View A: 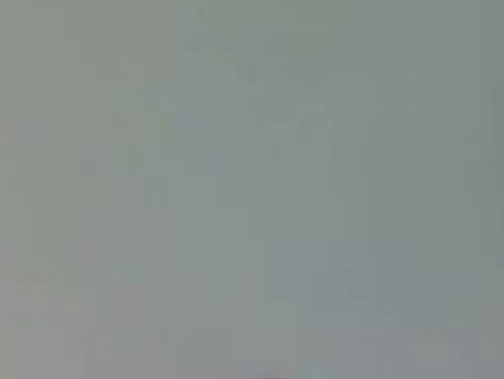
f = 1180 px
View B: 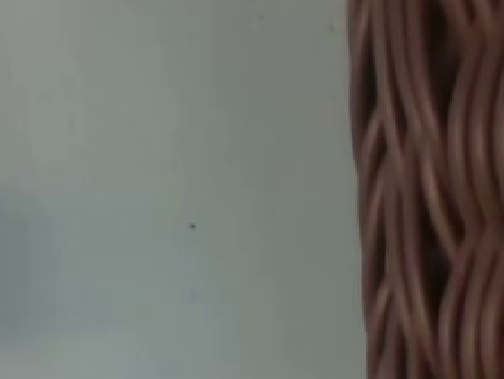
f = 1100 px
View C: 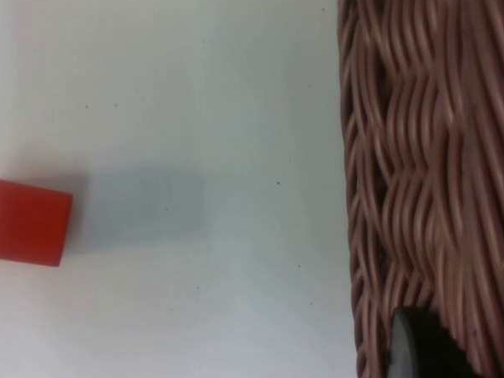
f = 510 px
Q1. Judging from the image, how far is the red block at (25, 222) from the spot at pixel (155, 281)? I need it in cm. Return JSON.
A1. {"value_cm": 7.2}

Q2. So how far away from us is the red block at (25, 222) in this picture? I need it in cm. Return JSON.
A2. {"value_cm": 20.2}

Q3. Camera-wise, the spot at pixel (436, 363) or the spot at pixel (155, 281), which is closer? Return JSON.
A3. {"value": "spot at pixel (436, 363)"}

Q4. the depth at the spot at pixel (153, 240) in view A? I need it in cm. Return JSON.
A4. {"value_cm": 53.7}

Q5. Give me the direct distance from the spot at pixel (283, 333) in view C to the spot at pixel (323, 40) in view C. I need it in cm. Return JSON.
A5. {"value_cm": 16.9}

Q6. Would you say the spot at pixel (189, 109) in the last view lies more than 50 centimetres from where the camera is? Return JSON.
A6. {"value": false}

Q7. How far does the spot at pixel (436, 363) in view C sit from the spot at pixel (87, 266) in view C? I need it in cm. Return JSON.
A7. {"value_cm": 18.3}

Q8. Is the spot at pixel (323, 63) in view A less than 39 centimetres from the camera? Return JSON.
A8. {"value": false}

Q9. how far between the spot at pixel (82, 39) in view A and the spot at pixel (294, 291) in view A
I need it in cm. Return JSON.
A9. {"value_cm": 18.8}

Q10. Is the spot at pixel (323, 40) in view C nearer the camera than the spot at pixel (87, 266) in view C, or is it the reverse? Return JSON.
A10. {"value": "spot at pixel (87, 266) in view C"}

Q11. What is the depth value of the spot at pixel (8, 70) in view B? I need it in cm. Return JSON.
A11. {"value_cm": 26.0}

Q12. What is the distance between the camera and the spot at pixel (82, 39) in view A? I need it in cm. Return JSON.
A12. {"value_cm": 61.6}

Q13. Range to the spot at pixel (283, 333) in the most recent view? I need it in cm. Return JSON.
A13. {"value_cm": 28.3}

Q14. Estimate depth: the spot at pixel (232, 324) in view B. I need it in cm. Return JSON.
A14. {"value_cm": 28.7}

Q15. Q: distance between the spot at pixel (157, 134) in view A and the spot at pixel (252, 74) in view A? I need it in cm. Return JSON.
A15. {"value_cm": 6.1}

